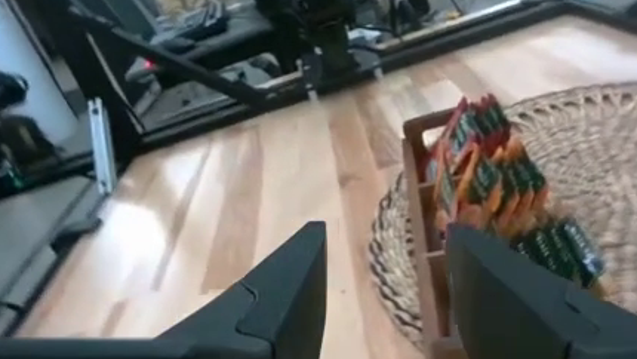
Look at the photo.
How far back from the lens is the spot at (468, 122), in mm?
About 354 mm

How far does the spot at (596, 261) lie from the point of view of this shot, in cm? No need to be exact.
About 20 cm

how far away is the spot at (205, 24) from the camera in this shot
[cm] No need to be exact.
About 118 cm

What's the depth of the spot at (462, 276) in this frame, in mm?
About 93 mm

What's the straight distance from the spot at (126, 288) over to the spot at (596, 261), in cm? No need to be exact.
About 40 cm

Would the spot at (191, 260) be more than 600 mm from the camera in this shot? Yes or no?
No

